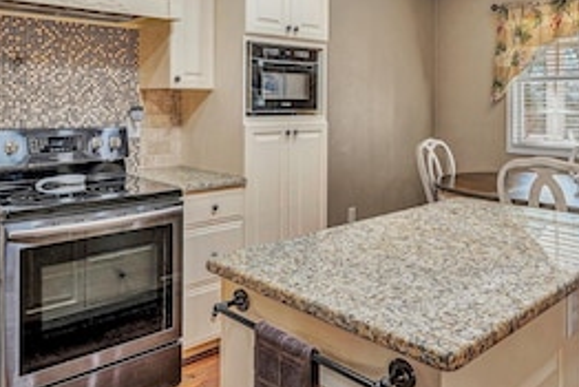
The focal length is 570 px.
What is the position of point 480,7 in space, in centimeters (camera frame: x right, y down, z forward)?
(163, -161, 474)

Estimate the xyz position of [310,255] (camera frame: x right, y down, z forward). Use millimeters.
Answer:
(49, 143, 1508)

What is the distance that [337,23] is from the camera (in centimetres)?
417

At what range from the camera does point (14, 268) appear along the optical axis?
2085 mm

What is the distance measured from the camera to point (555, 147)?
455 centimetres

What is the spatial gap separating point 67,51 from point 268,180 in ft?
3.94

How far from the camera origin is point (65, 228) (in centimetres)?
217

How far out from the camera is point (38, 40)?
8.36 ft

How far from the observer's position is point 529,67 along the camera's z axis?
4576mm

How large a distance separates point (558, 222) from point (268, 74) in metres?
1.59

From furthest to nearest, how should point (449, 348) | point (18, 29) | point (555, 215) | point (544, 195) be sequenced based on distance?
point (544, 195)
point (18, 29)
point (555, 215)
point (449, 348)

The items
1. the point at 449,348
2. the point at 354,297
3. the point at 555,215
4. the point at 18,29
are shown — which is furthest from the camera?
the point at 18,29

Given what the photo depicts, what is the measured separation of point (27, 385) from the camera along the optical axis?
222 cm

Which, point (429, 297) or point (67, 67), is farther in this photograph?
point (67, 67)

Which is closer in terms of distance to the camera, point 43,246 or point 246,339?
point 246,339

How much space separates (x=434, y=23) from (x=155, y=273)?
12.0 ft

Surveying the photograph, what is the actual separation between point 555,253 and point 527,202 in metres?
1.58

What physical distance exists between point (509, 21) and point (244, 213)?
300 centimetres

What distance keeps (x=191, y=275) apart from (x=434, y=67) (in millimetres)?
3333

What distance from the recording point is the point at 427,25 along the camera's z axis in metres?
4.98

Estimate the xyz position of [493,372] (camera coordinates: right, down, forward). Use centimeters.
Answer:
(38, 32, 118)

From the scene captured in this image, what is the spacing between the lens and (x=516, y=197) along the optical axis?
128 inches

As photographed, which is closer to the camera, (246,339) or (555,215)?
(246,339)
